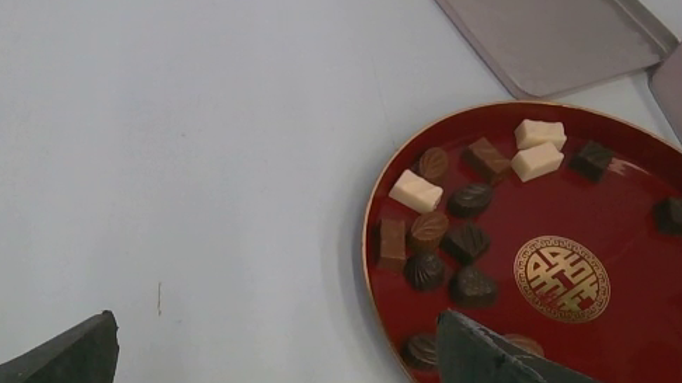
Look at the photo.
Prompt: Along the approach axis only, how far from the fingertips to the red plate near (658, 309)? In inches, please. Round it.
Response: 5 in along the approach axis.

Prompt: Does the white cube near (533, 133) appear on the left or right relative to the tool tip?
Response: The white cube near (533, 133)? right.

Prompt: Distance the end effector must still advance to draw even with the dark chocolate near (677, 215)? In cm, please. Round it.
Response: Close to 21 cm.

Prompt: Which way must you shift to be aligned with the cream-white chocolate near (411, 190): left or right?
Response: Right!

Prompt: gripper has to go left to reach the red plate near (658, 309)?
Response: No.

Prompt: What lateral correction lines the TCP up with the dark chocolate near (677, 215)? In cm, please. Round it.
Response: Estimate: 30 cm to the right.

